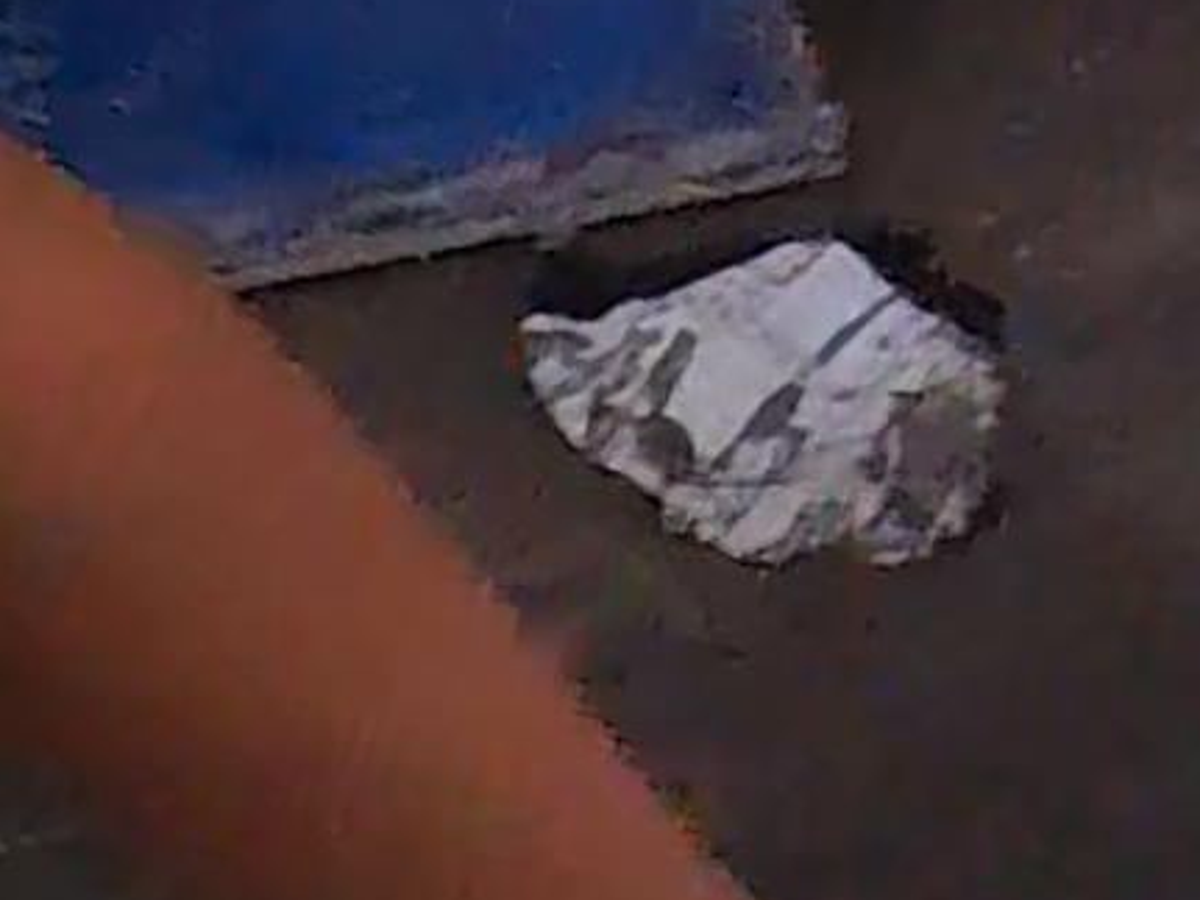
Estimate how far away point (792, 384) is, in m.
0.87
